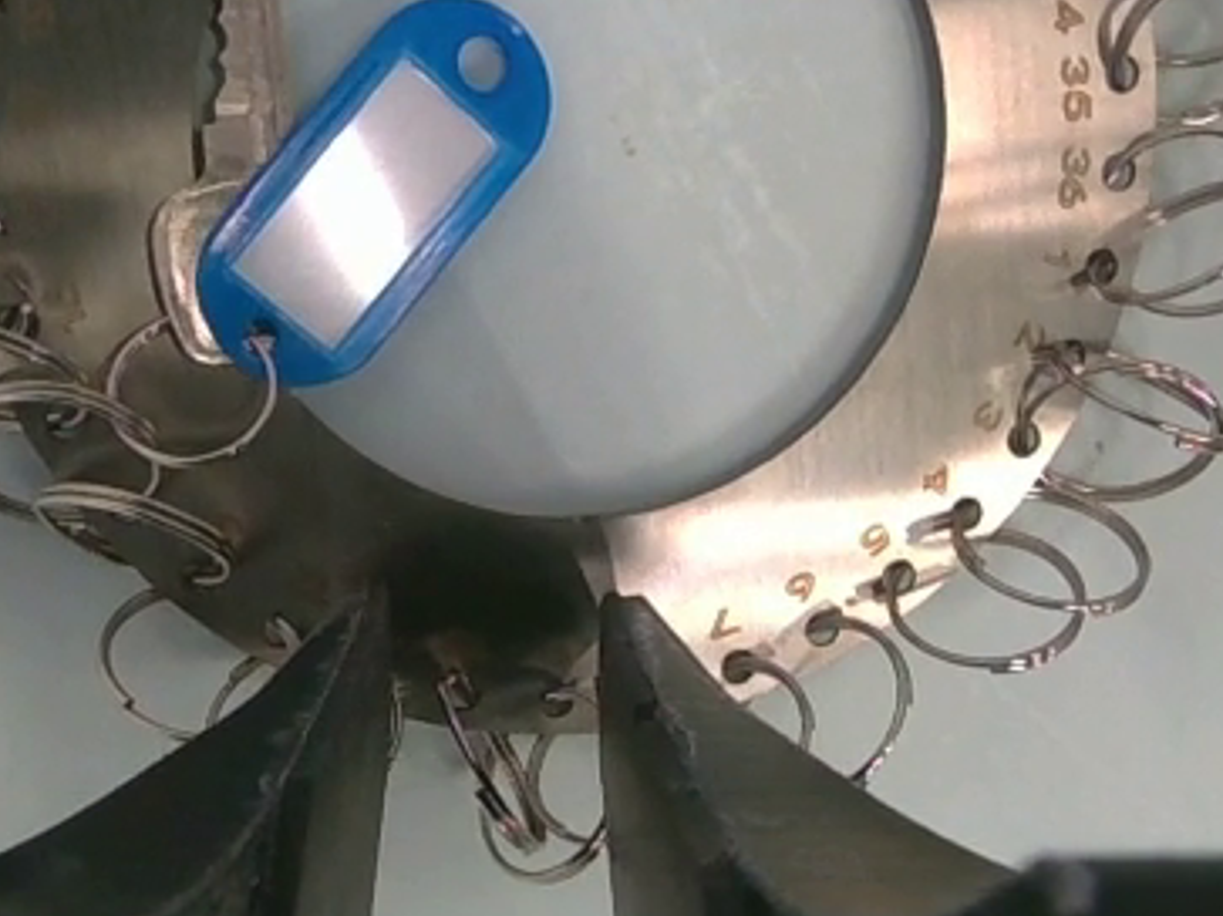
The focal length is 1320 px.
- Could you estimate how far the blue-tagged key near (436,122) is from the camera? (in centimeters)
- Measured from the camera, the blue-tagged key near (436,122) is 13.9 cm away.
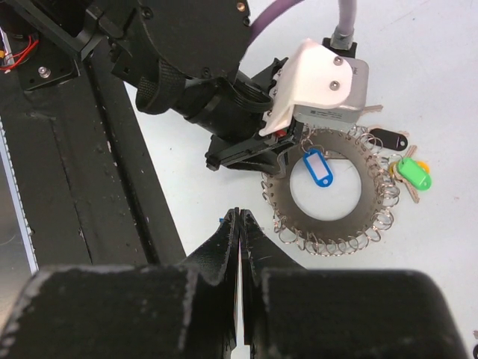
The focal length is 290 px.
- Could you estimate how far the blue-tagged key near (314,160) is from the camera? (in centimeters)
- Measured from the camera, the blue-tagged key near (314,160) is 34.8 cm away.
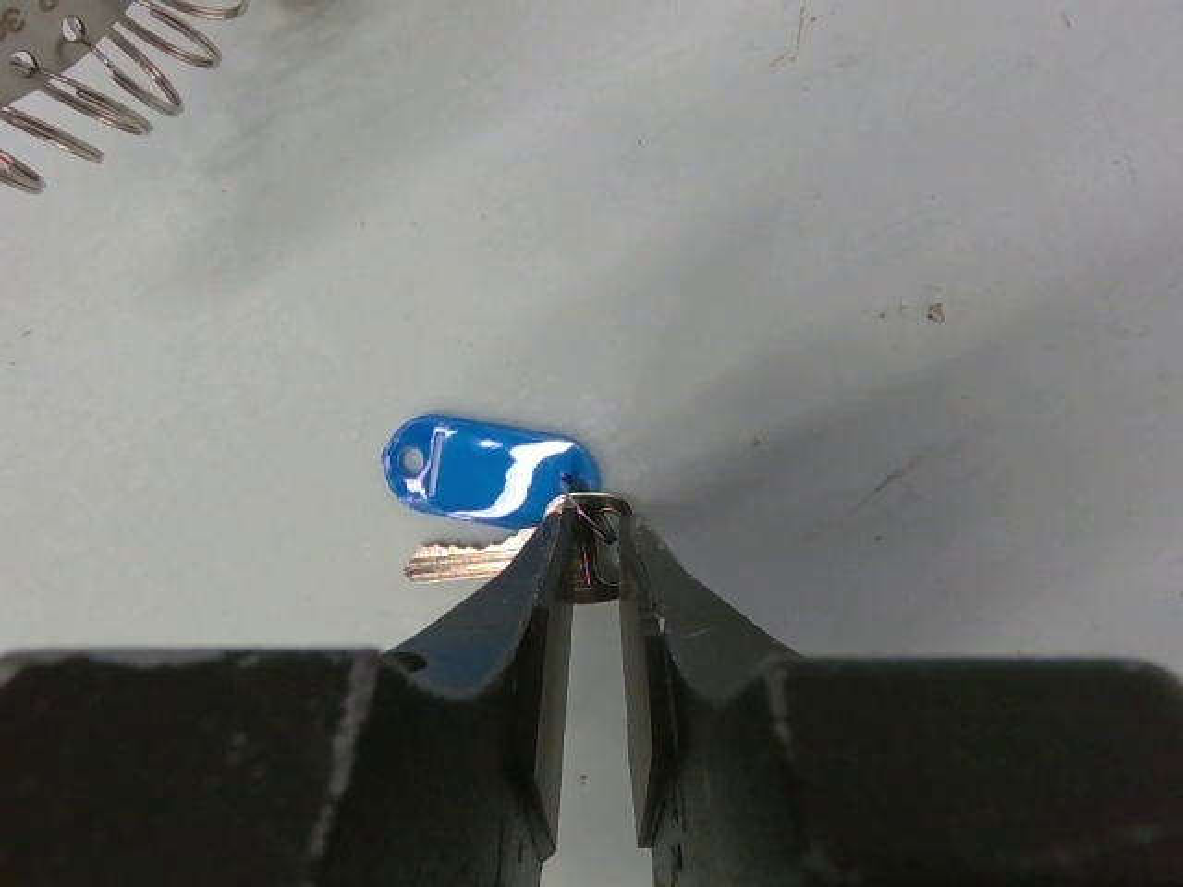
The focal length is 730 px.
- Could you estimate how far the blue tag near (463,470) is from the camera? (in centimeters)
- Measured from the camera, the blue tag near (463,470) is 16.2 cm away.
